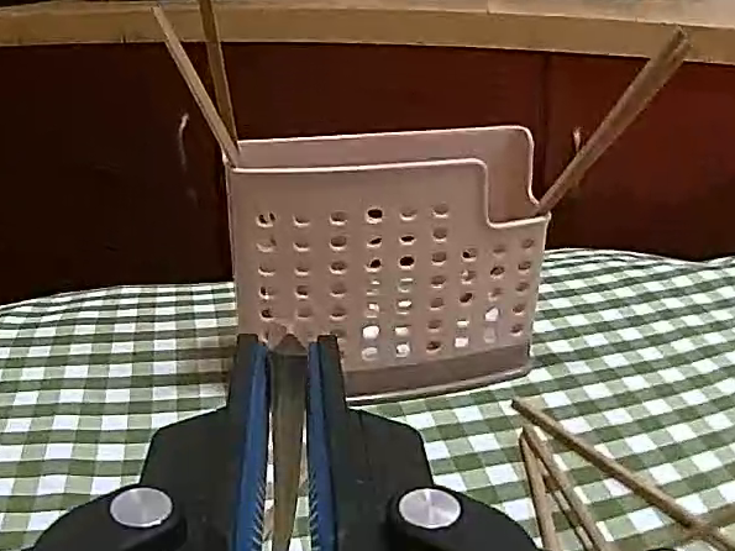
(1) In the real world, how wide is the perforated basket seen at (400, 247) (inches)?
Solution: 7.0
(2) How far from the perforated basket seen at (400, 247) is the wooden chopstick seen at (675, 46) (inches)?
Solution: 7.2
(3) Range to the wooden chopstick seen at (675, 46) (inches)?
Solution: 14.2
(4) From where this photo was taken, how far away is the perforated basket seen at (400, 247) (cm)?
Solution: 40.4
